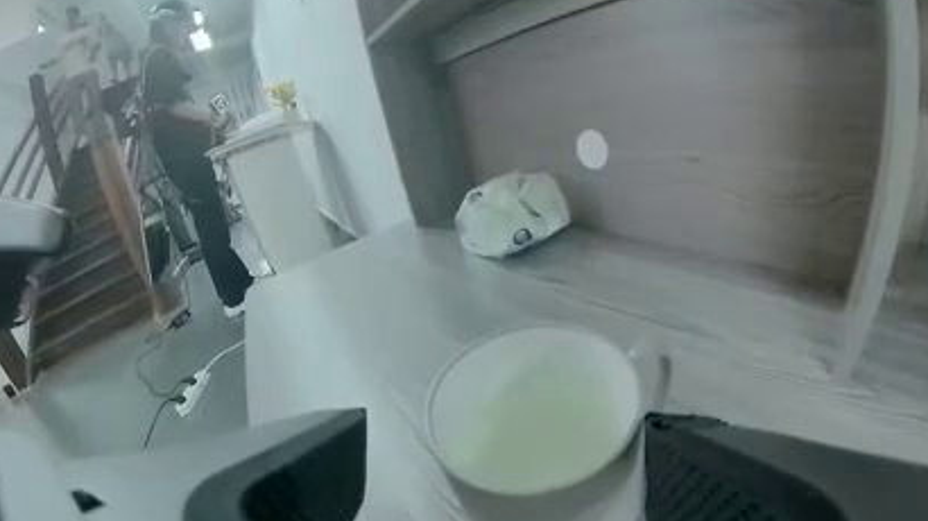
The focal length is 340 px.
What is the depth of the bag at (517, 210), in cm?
47.2
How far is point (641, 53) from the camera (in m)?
0.315
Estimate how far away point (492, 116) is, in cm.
54.7
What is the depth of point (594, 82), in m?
0.376
